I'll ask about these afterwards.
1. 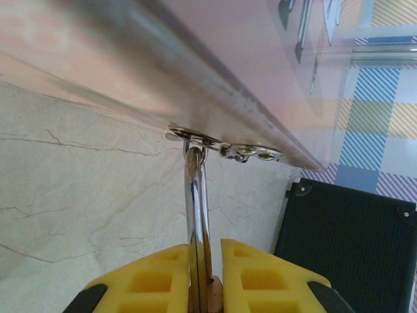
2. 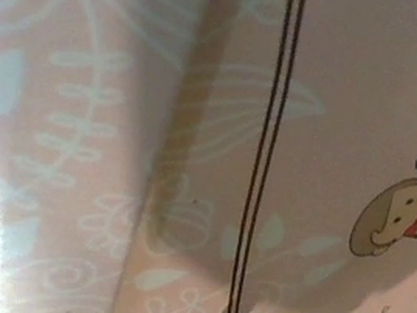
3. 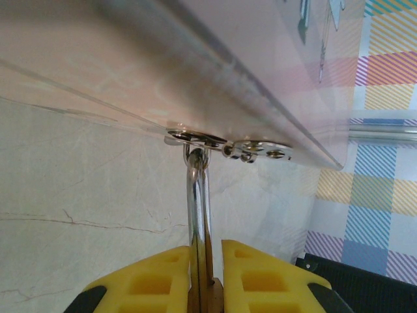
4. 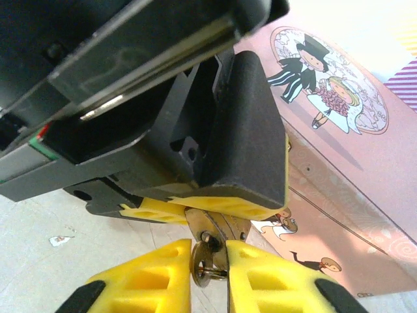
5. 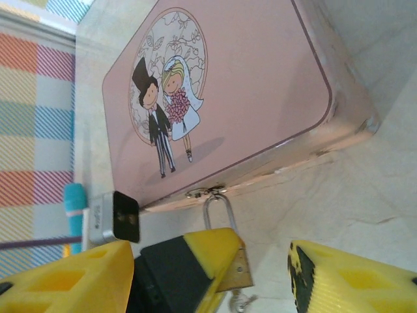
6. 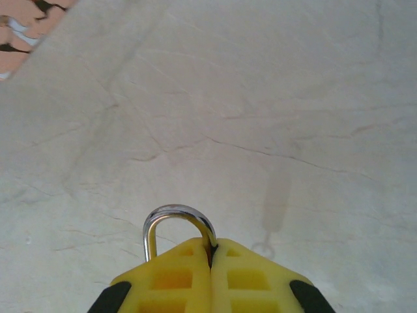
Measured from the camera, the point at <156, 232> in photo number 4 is 164 mm away.
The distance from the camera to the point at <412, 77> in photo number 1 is 614 mm.
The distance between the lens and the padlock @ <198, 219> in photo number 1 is 75 mm.
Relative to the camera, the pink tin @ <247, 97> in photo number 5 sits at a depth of 158 mm.
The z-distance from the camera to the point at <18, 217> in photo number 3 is 87 mm.
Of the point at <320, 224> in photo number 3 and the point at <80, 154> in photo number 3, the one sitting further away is the point at <320, 224> in photo number 3.
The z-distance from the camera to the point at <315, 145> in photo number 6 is 157 mm.
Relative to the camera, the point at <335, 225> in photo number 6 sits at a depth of 154 mm.
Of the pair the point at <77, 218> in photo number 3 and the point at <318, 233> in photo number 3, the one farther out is the point at <318, 233> in photo number 3.
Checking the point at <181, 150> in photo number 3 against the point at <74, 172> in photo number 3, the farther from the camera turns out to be the point at <181, 150> in photo number 3.
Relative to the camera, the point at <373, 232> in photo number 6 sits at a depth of 148 mm.
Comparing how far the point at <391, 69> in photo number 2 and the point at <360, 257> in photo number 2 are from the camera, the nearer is the point at <391, 69> in photo number 2.
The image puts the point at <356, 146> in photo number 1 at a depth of 630 mm.
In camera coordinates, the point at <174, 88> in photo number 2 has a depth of 57 mm.
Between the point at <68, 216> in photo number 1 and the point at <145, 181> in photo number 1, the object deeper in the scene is the point at <145, 181> in photo number 1.
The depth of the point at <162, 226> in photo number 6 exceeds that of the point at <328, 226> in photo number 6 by 39 mm.
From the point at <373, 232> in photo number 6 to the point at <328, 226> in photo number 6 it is 24 mm.
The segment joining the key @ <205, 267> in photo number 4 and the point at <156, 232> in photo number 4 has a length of 81 mm.
